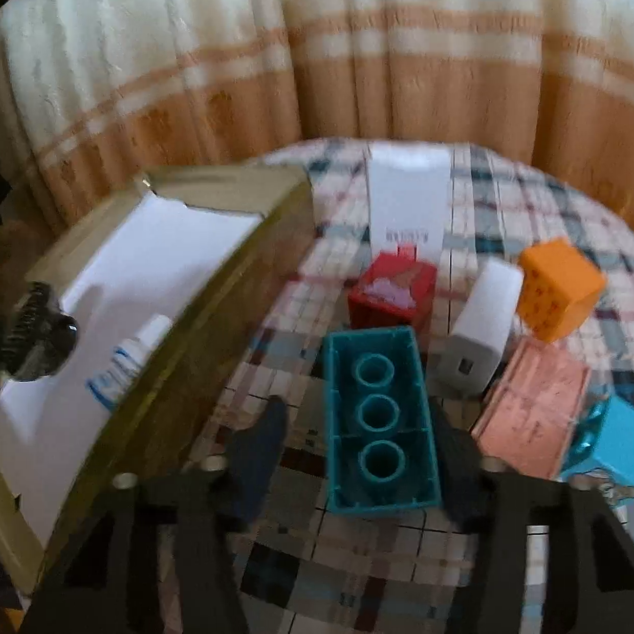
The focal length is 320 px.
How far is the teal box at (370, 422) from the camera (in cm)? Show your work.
True span ≈ 3.2 cm
Edge pixels: (327, 426), (430, 417)
Span in pixels = √((430 - 327)² + (426 - 417)²) = 103 px
Depth = focal length × true span / span in pixels = 320 × 3.2 / 103 = 9.9 cm
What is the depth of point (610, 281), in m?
0.166
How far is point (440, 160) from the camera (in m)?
0.131
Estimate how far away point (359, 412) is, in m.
0.096
